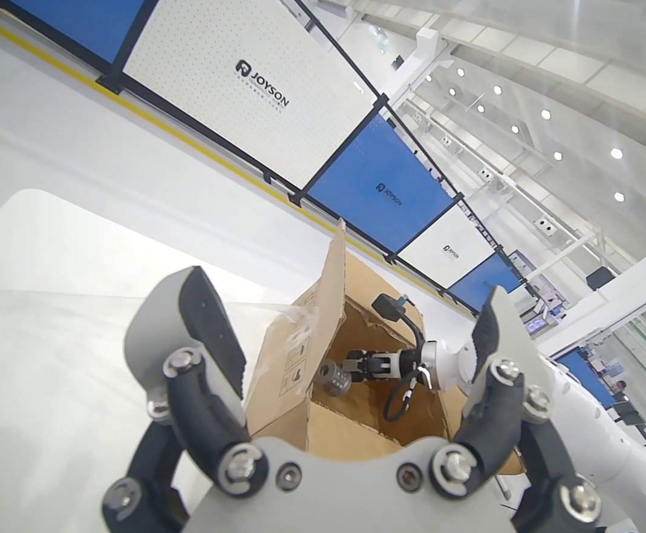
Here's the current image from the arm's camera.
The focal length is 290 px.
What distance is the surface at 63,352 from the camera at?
33.2 centimeters
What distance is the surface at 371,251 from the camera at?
328.9 centimeters
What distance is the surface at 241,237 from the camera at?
181.2 centimeters
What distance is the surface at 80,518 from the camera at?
24.9 centimeters
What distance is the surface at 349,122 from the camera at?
232.9 centimeters
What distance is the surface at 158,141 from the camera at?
186.4 centimeters
